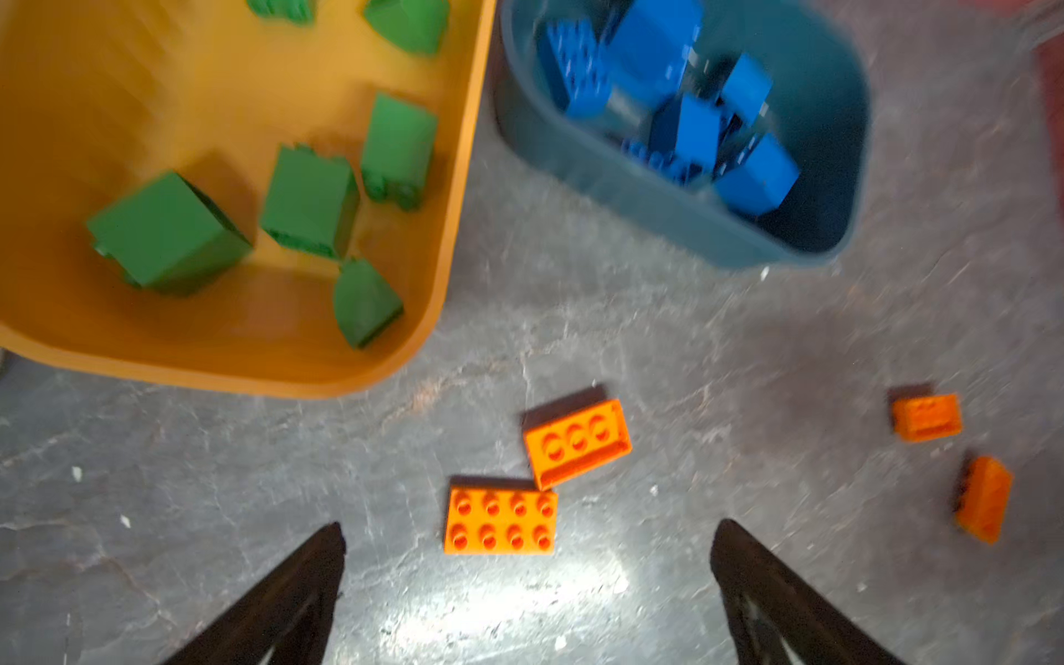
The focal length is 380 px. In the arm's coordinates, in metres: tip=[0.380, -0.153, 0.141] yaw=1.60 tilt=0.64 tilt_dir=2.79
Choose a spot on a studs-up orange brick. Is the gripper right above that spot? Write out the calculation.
Studs-up orange brick: at (499, 521)
Spot straight below the gripper: (464, 451)
Gap right in the picture ≈ 0.019 m
Gap up in the picture ≈ -0.037 m
Picture right, in the arm's axes = (cos(yaw), sin(yaw)) = (cos(1.60), sin(1.60)) = (-0.029, 1.000)
Picture up, in the arm's axes = (-sin(yaw), cos(yaw)) = (-1.000, -0.029)
Move = gap right · picture right + gap up · picture up = 0.019 · (-0.029, 1.000) + (-0.037) · (-1.000, -0.029) = (0.036, 0.020) m
Goal = tip + move = (0.380, -0.153) + (0.036, 0.020) = (0.416, -0.133) m
Distance to move = √(0.036² + 0.020²) = 0.041 m
Lined up (within 0.02 m)? 0.041 ≥ 0.02, so no
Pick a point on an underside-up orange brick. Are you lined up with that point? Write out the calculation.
Underside-up orange brick: at (575, 444)
Spot straight below the gripper: (464, 451)
Gap right in the picture ≈ 0.068 m
Gap up in the picture ≈ 0.001 m
Picture right, in the arm's axes = (cos(yaw), sin(yaw)) = (cos(1.60), sin(1.60)) = (-0.029, 1.000)
Picture up, in the arm's axes = (-sin(yaw), cos(yaw)) = (-1.000, -0.029)
Move = gap right · picture right + gap up · picture up = 0.068 · (-0.029, 1.000) + 0.001 · (-1.000, -0.029) = (-0.003, 0.068) m
Goal = tip + move = (0.380, -0.153) + (-0.003, 0.068) = (0.377, -0.085) m
Distance to move = √((-0.003)² + 0.068²) = 0.068 m
Lined up (within 0.02 m)? 0.068 ≥ 0.02, so no
